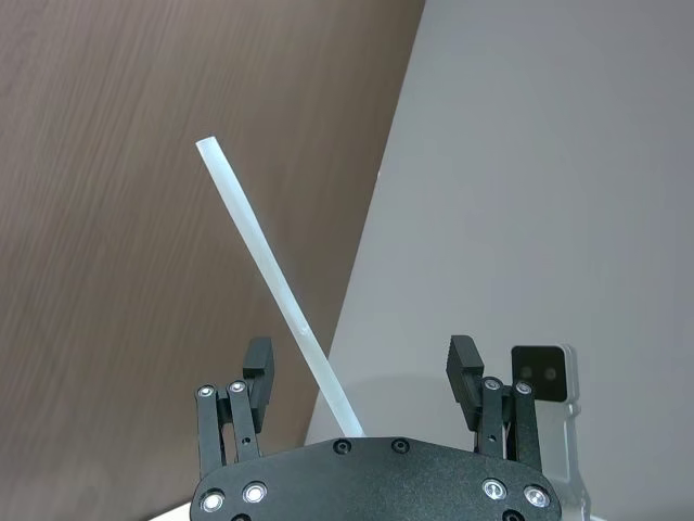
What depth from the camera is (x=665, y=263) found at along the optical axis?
2.171ft

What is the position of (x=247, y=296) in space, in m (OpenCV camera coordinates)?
(-0.142, 0.049, 0.616)

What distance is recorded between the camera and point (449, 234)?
32.35 inches

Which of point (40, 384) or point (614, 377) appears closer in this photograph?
point (40, 384)

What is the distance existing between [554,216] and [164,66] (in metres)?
0.64

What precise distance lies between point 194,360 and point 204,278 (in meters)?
0.11

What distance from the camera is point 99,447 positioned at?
0.45 meters

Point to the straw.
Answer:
(277, 294)

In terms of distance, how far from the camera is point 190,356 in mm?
540

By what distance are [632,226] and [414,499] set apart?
0.73 m

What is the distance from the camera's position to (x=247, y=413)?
0.15 metres

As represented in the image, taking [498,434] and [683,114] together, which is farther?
[683,114]

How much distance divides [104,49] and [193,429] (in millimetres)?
460

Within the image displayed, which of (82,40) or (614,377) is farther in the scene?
(614,377)

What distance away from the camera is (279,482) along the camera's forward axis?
0.13 metres

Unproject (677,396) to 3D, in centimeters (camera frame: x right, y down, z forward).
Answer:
(49.8, 20.1, 63.5)

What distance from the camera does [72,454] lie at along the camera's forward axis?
424mm

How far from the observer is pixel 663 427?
0.64 meters
